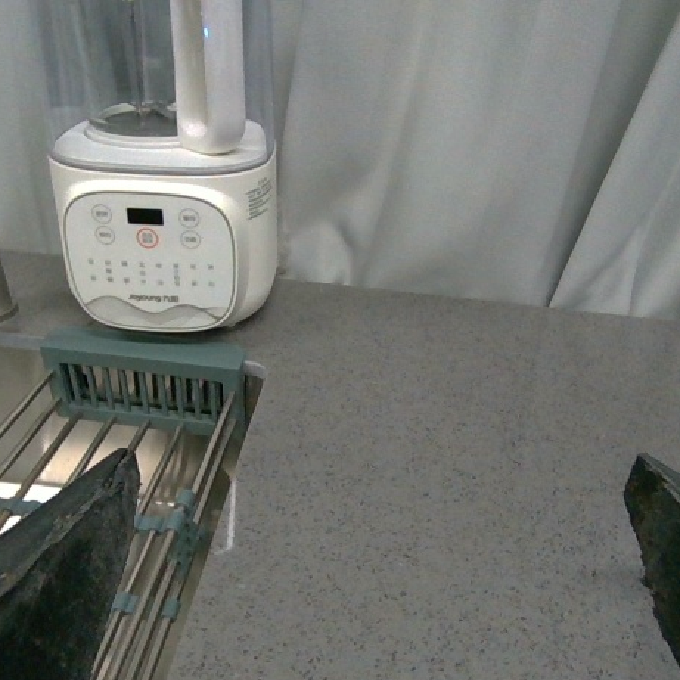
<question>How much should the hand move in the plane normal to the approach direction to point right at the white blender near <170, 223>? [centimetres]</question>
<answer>14 to the left; 8 down</answer>
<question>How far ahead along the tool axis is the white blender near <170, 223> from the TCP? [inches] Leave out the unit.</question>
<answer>16</answer>
